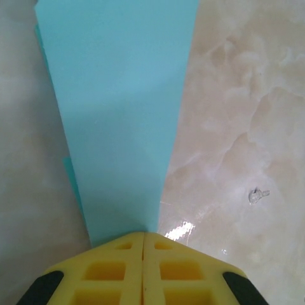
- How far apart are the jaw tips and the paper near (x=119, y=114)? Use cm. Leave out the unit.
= 4.9
